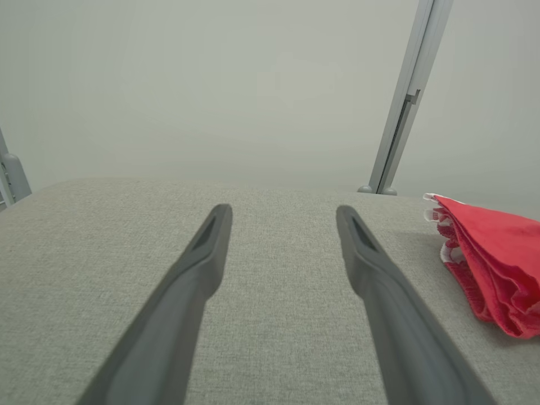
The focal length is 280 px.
(1) Please tell me the depth of the surface at <140, 32> as seen from the camera. Tell me briefly.
Solution: 23.2 in, roughly.
(2) The surface at <251, 304> vs the surface at <162, 245>: is the first one nearer the camera?
Solution: yes
(3) How far does the surface at <360, 228> lie from the point of view of this shot? Tell me briefly.
Solution: I'd say 3.5 in.
(4) What distance separates the surface at <442, 119> from the camera? Tell me briefly.
Solution: That's 24.9 in.
(5) What's the depth to the surface at <486, 176>? Tell me briefly.
Solution: It's 27.6 in away.
(6) Estimate how far from the lens the surface at <64, 73> is. Tell me briefly.
Solution: I'd estimate 25.5 in.
